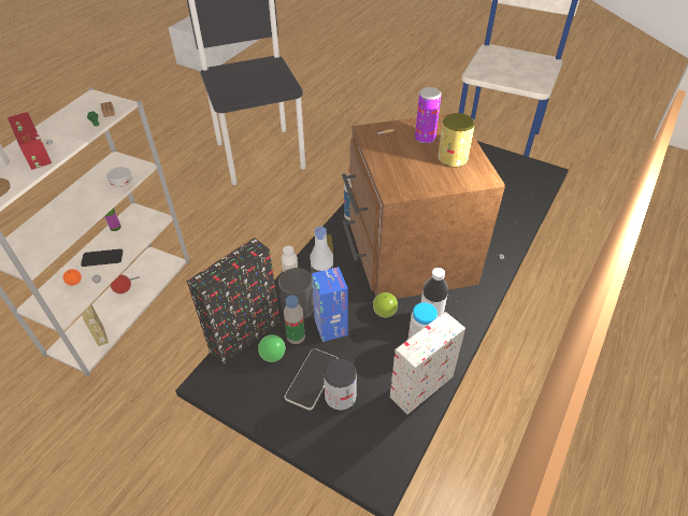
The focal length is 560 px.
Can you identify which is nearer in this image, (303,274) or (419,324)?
(419,324)

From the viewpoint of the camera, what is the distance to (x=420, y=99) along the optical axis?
1346 millimetres

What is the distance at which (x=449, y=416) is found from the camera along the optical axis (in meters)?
2.020

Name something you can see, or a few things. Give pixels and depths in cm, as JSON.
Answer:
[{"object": "phone", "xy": [309, 380], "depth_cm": 134.7}, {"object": "box", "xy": [235, 299], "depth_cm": 128.3}, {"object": "can", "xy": [456, 139], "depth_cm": 129.7}, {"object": "ball", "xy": [271, 348], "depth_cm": 134.7}]

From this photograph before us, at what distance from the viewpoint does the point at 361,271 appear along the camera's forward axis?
160.0 centimetres

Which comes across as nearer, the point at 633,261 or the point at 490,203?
the point at 490,203

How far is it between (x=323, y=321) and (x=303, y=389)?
169 millimetres

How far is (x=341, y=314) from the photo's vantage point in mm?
1373

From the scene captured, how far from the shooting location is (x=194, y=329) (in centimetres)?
229.1

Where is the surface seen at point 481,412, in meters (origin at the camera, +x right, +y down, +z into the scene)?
(0.501, 0.564, 2.031)

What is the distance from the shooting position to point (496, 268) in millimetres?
1606

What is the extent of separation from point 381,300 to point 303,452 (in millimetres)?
429

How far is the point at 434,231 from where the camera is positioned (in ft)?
4.485

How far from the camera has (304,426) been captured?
1274 millimetres

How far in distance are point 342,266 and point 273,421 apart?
0.511 metres

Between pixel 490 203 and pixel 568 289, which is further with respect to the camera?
pixel 568 289

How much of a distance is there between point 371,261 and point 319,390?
0.358 meters

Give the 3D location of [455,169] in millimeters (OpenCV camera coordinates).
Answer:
(271, -216, 1354)
